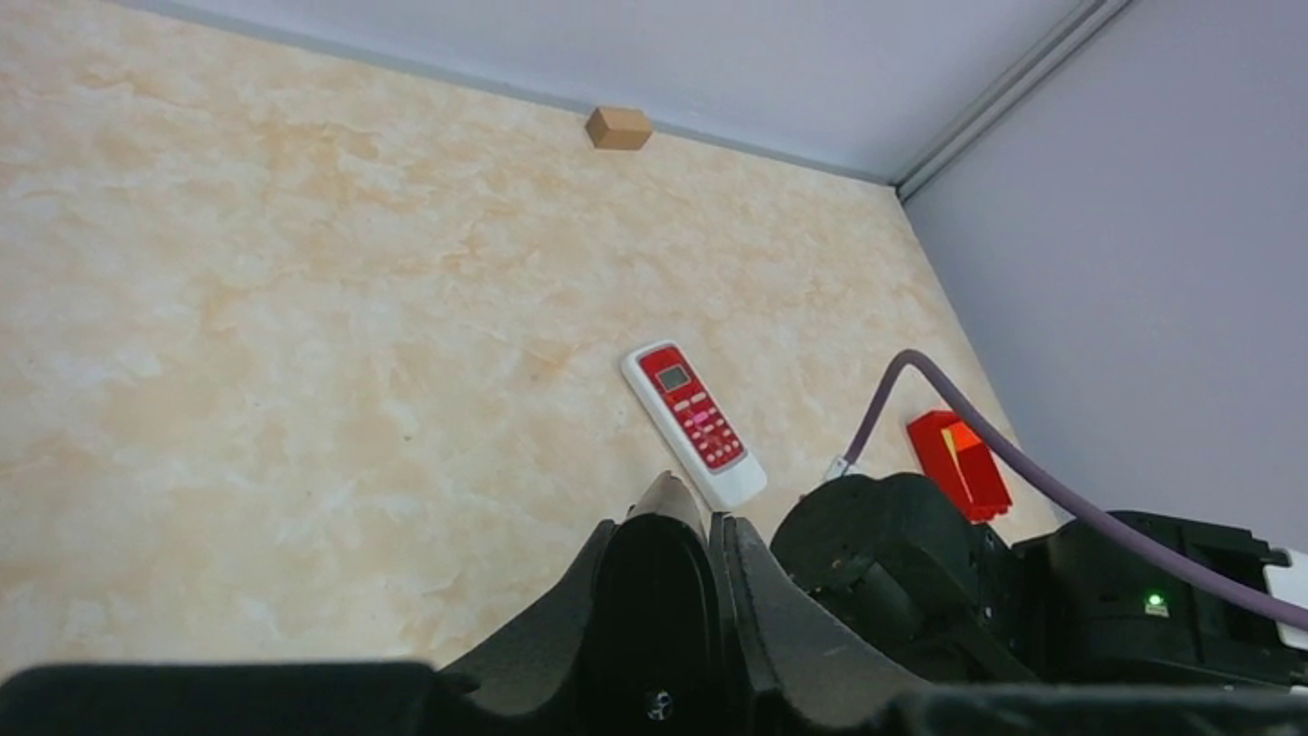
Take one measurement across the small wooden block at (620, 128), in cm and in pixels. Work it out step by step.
True size ≈ 5.6 cm
Opposite edges: (587, 128), (652, 128)
Size in pixels = 652 - 587 = 65 px
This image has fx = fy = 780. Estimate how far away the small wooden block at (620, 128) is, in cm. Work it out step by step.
Depth = focal length * true size / size in pixels = 780 * 5.6 / 65 = 67.2 cm
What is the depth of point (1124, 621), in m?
0.262
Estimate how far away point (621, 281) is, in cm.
61.1
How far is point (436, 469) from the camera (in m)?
0.453
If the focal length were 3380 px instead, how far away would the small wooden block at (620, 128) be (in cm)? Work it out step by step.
Depth = focal length * true size / size in pixels = 3380 * 5.6 / 65 = 291.2 cm
